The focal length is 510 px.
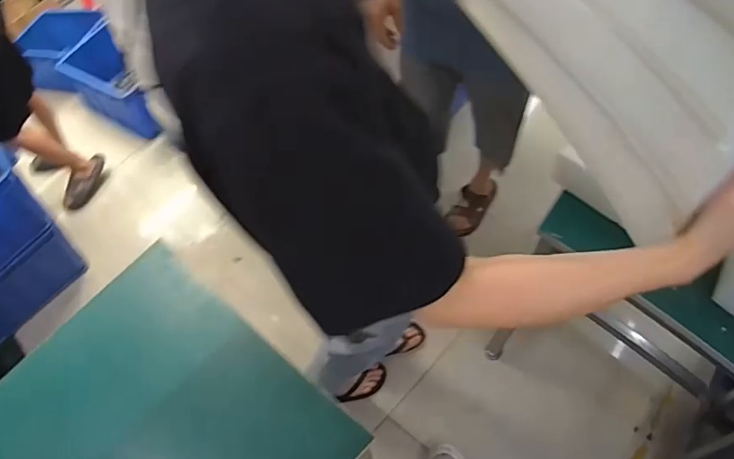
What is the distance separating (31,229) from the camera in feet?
4.523

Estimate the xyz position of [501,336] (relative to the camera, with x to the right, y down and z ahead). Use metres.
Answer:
(0.403, 0.310, 1.444)

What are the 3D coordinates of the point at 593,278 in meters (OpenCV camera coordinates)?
(0.208, 0.047, 0.429)

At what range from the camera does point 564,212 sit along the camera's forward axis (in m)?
0.965

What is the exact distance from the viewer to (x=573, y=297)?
433 millimetres

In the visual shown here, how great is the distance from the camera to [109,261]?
1.672m

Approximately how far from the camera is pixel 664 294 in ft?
2.772

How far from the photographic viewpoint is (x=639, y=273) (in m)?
0.436

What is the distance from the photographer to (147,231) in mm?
1750

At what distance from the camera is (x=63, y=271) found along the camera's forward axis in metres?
1.576

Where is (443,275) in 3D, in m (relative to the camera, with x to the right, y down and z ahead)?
(0.064, 0.038, 0.420)

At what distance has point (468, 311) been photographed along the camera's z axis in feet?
1.398
